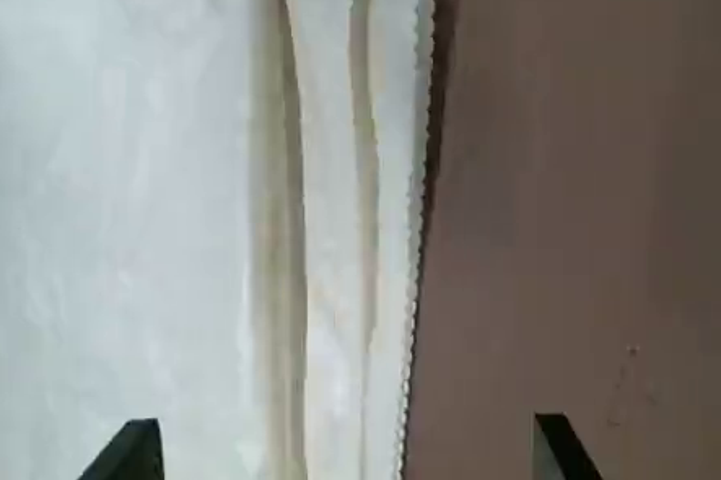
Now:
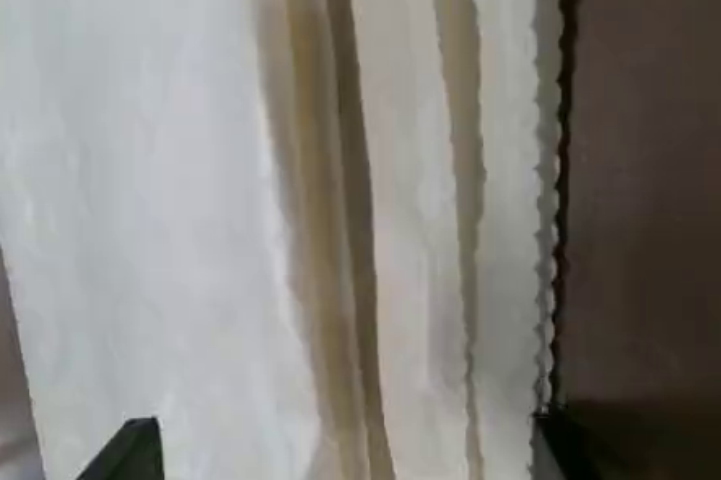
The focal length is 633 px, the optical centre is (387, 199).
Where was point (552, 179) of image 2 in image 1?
[412, 311]
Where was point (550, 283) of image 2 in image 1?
[408, 361]
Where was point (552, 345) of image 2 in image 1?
[407, 392]
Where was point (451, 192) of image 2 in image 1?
[358, 312]
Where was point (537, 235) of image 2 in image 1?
[403, 337]
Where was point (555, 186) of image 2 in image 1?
[413, 314]
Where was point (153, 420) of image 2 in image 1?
on the gripper
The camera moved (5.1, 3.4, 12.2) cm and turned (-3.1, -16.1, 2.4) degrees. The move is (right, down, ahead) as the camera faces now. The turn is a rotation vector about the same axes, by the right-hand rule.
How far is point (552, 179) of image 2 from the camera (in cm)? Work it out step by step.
Same point in image 1: (412, 311)
Lens distortion: small
Without the rotation = (412, 311) rotated by (3.1, 16.1, -2.4) degrees = (600, 276)
Disparity in y = 276 − 179 = 97 px
Pixels from centre = 276 − 199 = 77 px
Depth = (focal length × move down − pixels from centre × move ahead) / disparity = (633 × 3.4 − 77 × 12.2) / 97 = (2152.2 − 939.4) / 97 = 1212.8 / 97 = 12.5 cm
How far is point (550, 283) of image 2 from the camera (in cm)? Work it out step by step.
Same point in image 1: (408, 361)
Lens distortion: small
Without the rotation = (408, 361) rotated by (3.1, 16.1, -2.4) degrees = (598, 327)
Disparity in x = 598 − 550 = 48 px
Pixels from centre = 598 − 387 = 211 px
Depth = (focal length × move right − pixels from centre × move ahead) / disparity = (633 × 5.1 − 211 × 12.2) / 48 = (3228.3 − 2574.2) / 48 = 654.1 / 48 = 13.6 cm
